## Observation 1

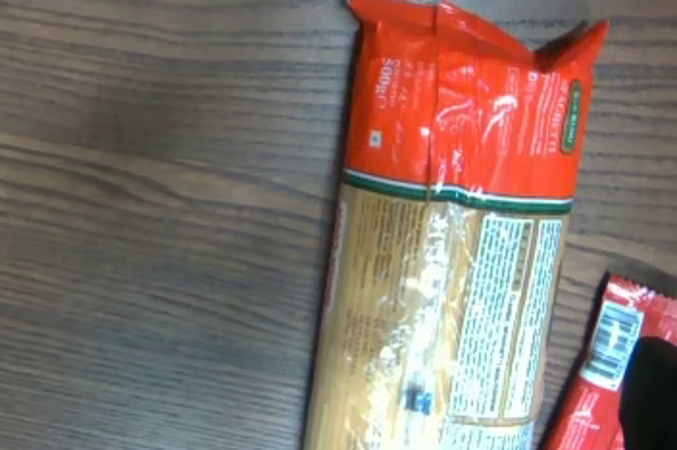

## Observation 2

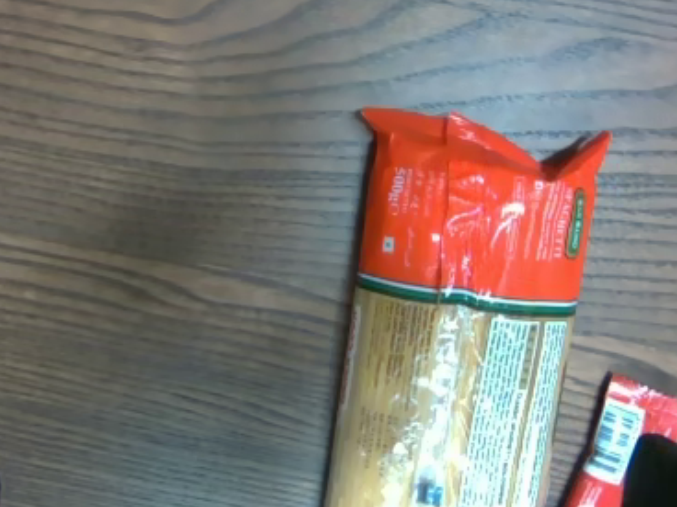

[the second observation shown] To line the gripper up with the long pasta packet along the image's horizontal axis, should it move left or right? right
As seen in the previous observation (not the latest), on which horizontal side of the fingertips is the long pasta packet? right
